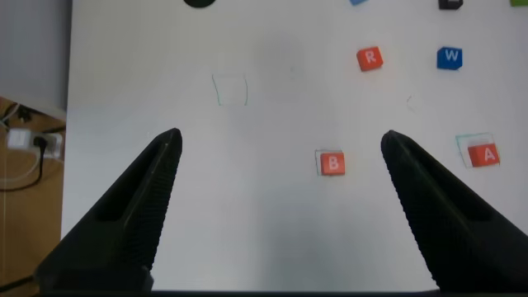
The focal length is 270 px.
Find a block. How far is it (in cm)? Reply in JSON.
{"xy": [369, 54], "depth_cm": 39.6}
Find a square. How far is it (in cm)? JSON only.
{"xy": [332, 159], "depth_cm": 37.0}
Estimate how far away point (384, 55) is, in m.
0.41
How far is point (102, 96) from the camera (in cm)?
39.2
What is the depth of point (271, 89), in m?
0.40
